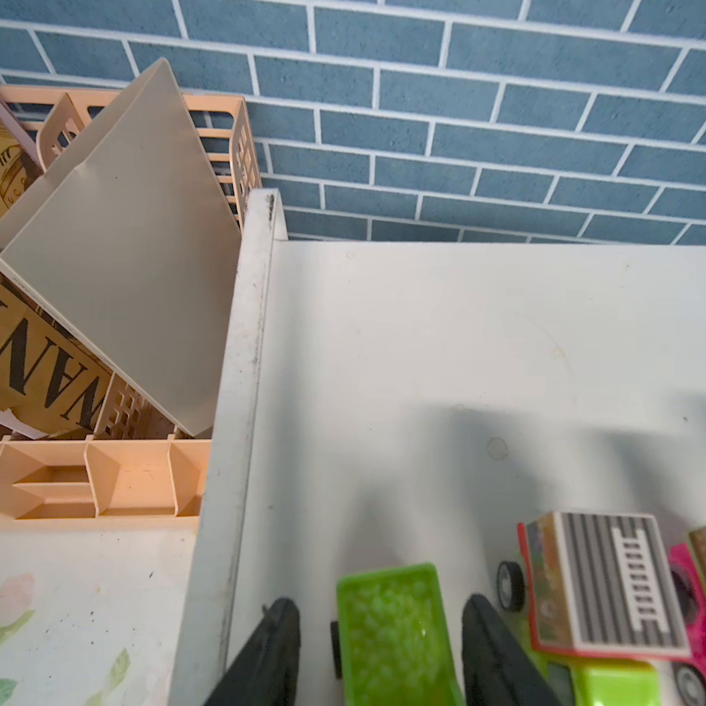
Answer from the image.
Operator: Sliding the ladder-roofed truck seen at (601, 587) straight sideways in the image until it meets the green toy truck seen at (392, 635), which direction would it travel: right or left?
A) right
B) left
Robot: B
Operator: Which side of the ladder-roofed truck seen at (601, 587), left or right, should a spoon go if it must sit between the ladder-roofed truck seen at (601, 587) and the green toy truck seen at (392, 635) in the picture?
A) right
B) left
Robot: B
